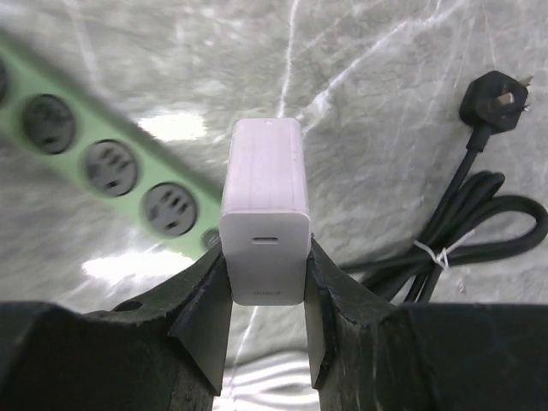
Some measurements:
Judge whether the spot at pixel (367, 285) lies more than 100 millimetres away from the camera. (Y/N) Y.
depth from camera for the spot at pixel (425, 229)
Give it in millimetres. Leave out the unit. 251
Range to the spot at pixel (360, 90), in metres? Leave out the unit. 0.238
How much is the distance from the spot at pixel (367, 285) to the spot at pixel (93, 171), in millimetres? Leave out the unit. 209
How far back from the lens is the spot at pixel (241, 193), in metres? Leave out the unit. 0.109
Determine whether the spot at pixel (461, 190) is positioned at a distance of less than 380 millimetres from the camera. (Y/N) Y.
